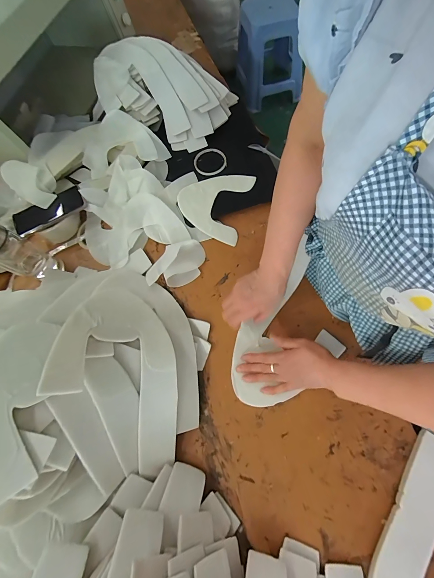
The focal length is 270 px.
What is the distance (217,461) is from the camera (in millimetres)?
519

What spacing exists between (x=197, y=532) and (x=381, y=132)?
0.550m

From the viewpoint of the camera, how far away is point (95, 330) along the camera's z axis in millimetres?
482

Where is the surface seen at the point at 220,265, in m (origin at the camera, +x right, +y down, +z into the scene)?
(0.011, -0.062, 0.612)

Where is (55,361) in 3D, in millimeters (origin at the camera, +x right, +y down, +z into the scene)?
(-225, 95, 430)

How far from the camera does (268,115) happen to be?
1.556 metres

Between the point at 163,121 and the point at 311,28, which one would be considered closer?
the point at 311,28

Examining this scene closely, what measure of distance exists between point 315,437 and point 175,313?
334mm

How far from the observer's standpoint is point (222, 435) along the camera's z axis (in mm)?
529

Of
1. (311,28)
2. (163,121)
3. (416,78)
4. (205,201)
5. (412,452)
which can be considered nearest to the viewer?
(416,78)

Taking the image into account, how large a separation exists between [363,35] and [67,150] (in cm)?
74.6

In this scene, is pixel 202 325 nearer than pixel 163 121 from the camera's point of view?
Yes

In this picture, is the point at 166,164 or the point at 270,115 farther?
the point at 270,115

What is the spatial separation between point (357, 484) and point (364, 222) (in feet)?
1.514

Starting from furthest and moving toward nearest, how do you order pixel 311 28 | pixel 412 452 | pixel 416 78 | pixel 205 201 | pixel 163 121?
1. pixel 163 121
2. pixel 205 201
3. pixel 412 452
4. pixel 311 28
5. pixel 416 78

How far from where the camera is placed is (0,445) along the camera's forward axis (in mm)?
397

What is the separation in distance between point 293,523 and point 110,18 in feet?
4.482

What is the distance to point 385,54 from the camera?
156 mm

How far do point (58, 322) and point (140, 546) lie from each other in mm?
324

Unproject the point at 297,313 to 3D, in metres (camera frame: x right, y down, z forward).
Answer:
(0.168, 0.043, 0.558)

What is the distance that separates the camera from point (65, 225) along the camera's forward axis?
647 millimetres

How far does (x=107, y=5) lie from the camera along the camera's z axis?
0.734m

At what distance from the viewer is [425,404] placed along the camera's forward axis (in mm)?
318
